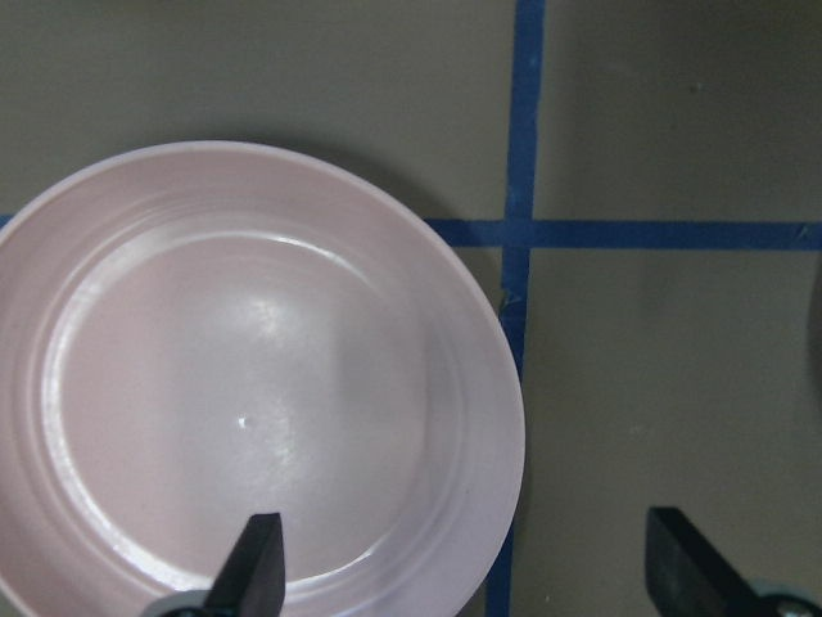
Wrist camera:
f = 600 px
the pink plate @ (240, 334) fingertip range ... 11.1 cm.
